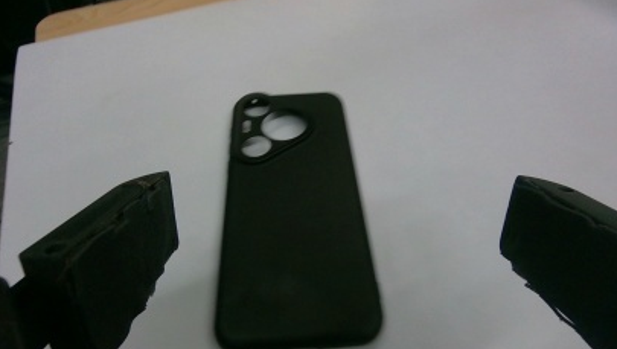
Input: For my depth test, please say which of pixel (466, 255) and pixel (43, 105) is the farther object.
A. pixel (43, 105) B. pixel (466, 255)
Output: A
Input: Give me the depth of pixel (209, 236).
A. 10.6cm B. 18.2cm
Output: B
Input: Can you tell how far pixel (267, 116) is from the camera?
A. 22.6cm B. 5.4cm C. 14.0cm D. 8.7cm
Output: A
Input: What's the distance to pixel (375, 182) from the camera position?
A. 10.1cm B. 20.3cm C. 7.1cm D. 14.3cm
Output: B
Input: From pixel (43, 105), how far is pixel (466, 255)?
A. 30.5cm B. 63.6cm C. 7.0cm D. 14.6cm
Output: A
